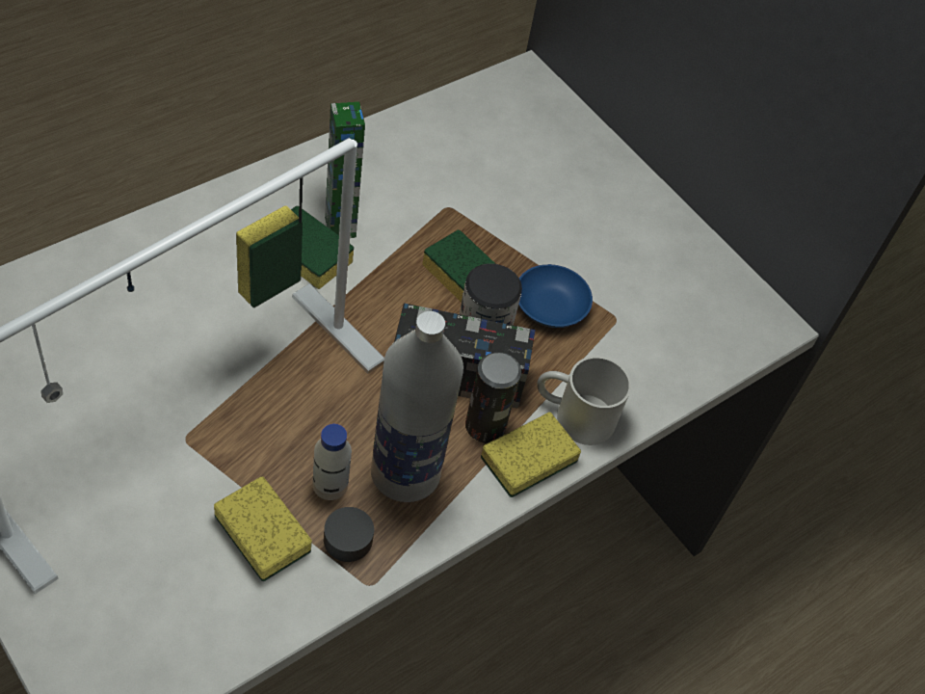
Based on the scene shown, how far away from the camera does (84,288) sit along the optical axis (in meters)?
1.233

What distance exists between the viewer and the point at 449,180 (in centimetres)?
186.8

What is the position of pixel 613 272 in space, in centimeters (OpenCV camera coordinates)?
(21.7, -10.7, 180.2)

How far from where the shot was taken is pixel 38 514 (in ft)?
4.837

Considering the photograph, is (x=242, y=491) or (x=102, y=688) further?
(x=242, y=491)

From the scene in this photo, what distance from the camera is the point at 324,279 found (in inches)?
67.28

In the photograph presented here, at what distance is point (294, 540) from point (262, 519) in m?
0.047

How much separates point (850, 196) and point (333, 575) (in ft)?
2.665

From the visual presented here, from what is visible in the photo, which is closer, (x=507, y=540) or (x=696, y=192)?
(x=696, y=192)

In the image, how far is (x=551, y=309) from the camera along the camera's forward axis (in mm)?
1742

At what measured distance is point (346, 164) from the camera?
141.8 cm

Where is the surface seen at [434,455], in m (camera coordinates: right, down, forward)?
(-0.033, 0.127, 1.468)

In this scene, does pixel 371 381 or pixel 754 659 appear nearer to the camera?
pixel 371 381

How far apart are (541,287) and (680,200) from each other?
11.59 inches

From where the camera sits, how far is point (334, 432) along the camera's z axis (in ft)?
4.766

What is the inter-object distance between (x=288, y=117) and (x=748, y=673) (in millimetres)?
1566

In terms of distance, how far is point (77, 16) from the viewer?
2.973m
